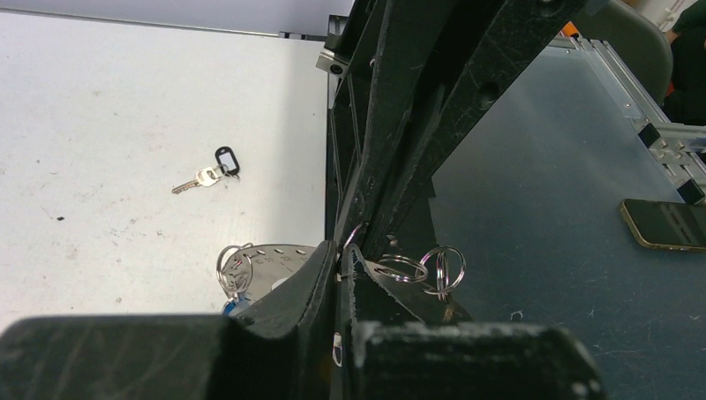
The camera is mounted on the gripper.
The estimated depth of the phone at pixel (675, 224) from the camera is 49 cm.
From the phone at pixel (675, 224) to point (176, 90) it is 70 cm.
The distance from the camera to point (480, 157) comes out to 54 cm.
Measured from the camera, point (26, 211) is 40 cm away.
Point (628, 279) has a depth from the camera of 44 cm.
Relative to the camera, point (176, 90) sits at a depth of 55 cm.
